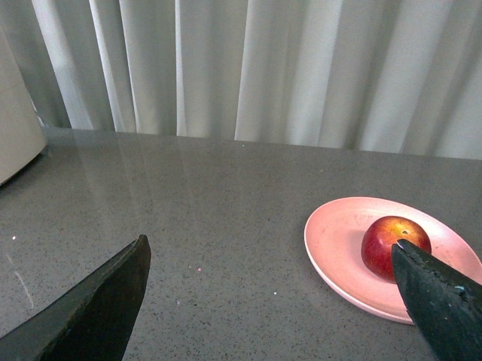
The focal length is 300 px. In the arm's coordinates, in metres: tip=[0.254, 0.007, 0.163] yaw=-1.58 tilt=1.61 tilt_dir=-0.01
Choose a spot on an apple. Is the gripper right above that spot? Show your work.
Apple: pixel (387, 229)
Where the gripper would land: below the image
Offset right in the image ≈ 0.178 m
Offset up in the image ≈ 0.222 m
Image right, in the arm's axes = (cos(yaw), sin(yaw)) = (cos(-1.58), sin(-1.58)) = (-0.009, -1.000)
Image up, in the arm's axes = (-sin(yaw), cos(yaw)) = (1.000, -0.009)
Move = offset right · image right + offset up · image up = 0.178 · (-0.009, -1.000) + 0.222 · (1.000, -0.009) = (0.220, -0.180) m
New position = tip + move = (0.254, 0.007) + (0.220, -0.180) = (0.474, -0.173) m
Length of the move = √(0.220² + (-0.180)²) = 0.284 m
Lined up (within 0.02 m)? 0.284 ≥ 0.02, so no
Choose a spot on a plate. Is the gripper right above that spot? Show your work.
Plate: pixel (335, 229)
Where the gripper would land: below the image
Offset right in the image ≈ 0.146 m
Offset up in the image ≈ 0.304 m
Image right, in the arm's axes = (cos(yaw), sin(yaw)) = (cos(-1.58), sin(-1.58)) = (-0.009, -1.000)
Image up, in the arm's axes = (-sin(yaw), cos(yaw)) = (1.000, -0.009)
Move = offset right · image right + offset up · image up = 0.146 · (-0.009, -1.000) + 0.304 · (1.000, -0.009) = (0.303, -0.149) m
New position = tip + move = (0.254, 0.007) + (0.303, -0.149) = (0.557, -0.142) m
Length of the move = √(0.303² + (-0.149)²) = 0.338 m
Lined up (within 0.02 m)? 0.338 ≥ 0.02, so no
